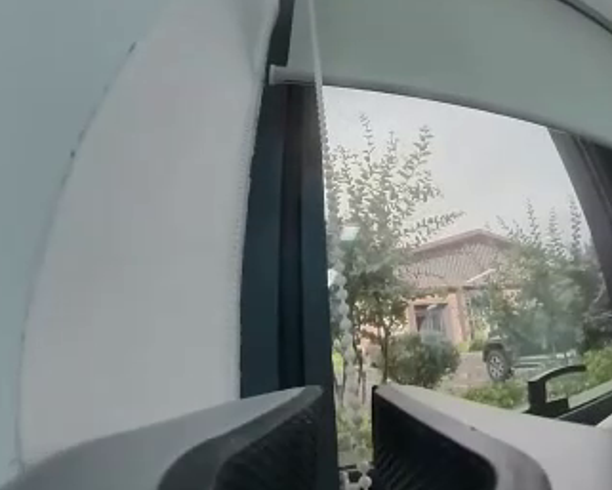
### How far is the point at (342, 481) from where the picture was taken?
Maybe 237 millimeters.

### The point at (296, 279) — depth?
The point at (296, 279) sits about 312 millimeters away.

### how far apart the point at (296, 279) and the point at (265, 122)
I get 193 millimeters.

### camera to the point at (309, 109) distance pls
The point at (309, 109) sits about 403 millimeters away.

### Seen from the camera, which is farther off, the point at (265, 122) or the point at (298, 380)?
The point at (265, 122).

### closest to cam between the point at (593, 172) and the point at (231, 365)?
The point at (231, 365) is in front.

